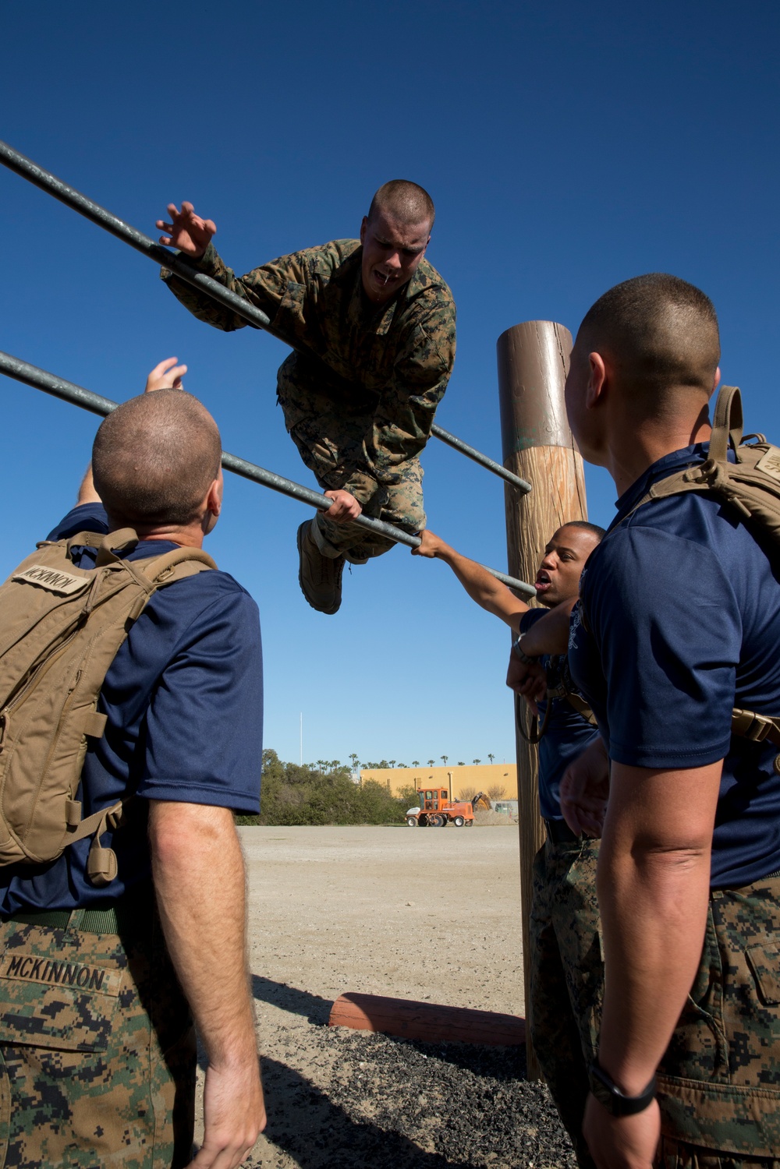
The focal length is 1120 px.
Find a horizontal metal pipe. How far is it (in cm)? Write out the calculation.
Location: (480, 458)
Edge pixels: (431, 427), (530, 490)
Size in the image = sqrt((530 - 431)^2 + (490 - 427)^2) = 117 px
Physical size: about 29.9 cm
Depth = focal length * physical size / size in the image = 1120 * 29.9 / 117 = 286.2 cm
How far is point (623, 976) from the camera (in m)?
1.314
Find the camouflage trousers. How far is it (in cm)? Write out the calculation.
Location: (335, 471)
Edge pixels: (280, 395), (391, 546)
Size in the image = sqrt((391 - 280)^2 + (546 - 395)^2) = 187 px
Physical size: about 46.4 cm
Depth = focal length * physical size / size in the image = 1120 * 46.4 / 187 = 277.9 cm
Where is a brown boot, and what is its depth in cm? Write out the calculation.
Location: (318, 573)
Edge pixels: (303, 523), (331, 612)
Size in the image = sqrt((331 - 303)^2 + (612 - 523)^2) = 93 px
Physical size: about 25.6 cm
Depth = focal length * physical size / size in the image = 1120 * 25.6 / 93 = 308.3 cm
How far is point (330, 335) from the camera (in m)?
2.509
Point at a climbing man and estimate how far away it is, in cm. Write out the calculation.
Location: (346, 365)
Edge pixels: (329, 245), (336, 610)
Size in the image = sqrt((336 - 329)^2 + (610 - 245)^2) = 365 px
Physical size: about 82.6 cm
Depth = focal length * physical size / size in the image = 1120 * 82.6 / 365 = 253.5 cm
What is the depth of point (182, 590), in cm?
155.7
